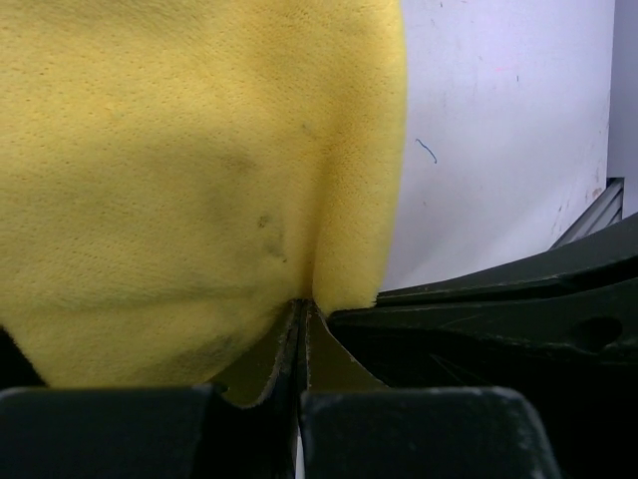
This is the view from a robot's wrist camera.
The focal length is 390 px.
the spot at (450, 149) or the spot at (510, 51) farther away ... spot at (510, 51)
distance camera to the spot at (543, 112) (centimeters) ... 33.0
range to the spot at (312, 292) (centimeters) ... 14.5
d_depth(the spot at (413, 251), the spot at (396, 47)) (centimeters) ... 8.8
